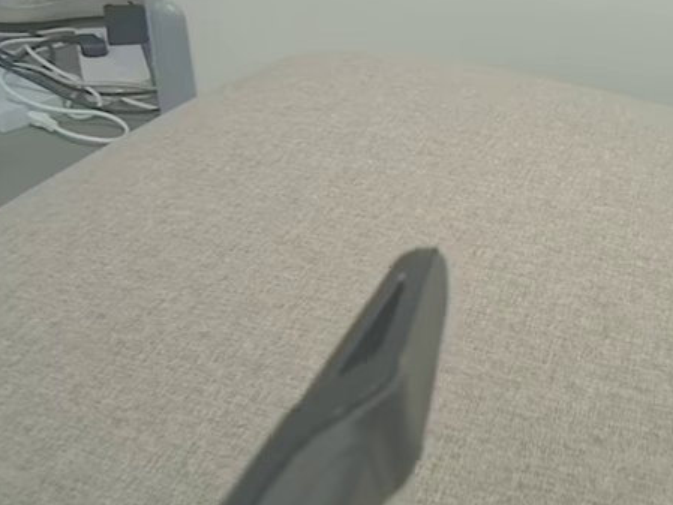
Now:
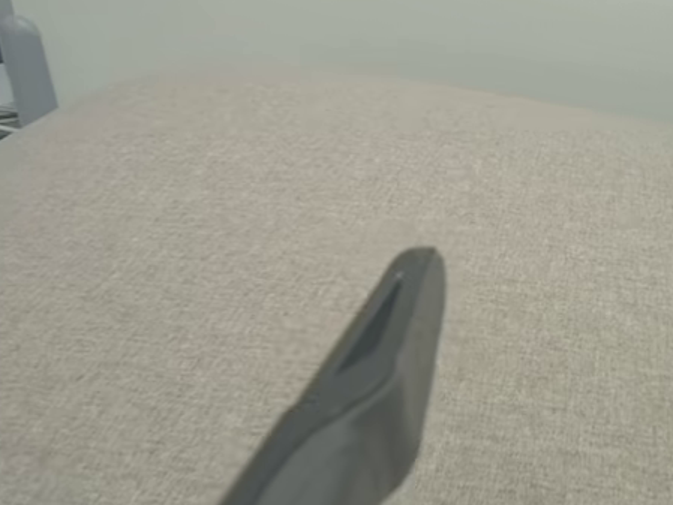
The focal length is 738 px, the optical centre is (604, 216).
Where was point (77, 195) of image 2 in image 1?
[257, 156]
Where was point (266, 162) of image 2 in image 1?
[417, 139]
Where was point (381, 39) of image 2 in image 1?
[496, 38]
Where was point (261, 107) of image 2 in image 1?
[407, 91]
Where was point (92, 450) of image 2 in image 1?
[292, 367]
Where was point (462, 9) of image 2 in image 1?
[574, 13]
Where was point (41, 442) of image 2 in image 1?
[249, 358]
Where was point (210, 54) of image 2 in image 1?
[337, 44]
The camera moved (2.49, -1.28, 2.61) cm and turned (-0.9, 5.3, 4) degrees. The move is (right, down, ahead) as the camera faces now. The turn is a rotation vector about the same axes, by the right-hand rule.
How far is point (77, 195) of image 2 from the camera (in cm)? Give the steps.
In image 1: (257, 156)
Lens distortion: too large to triangulate
Depth by eye ≈ 31.3 cm
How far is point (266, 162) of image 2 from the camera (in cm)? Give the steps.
In image 1: (417, 139)
Lens distortion: small
With the camera's turn undone = (417, 139) rotated by (0.9, -5.3, -4) degrees = (337, 141)
Parallax in x = 337 - 266 = 71 px
Pixels from centre = 337 - 604 = -267 px
Depth = (focal length × move right - pixels from centre × move ahead) / parallax = (738 × 2.49 - (-267) × 2.61) / 71 = (1837.62 - (-696.87)) / 71 = 2534.49 / 71 = 35.7 cm
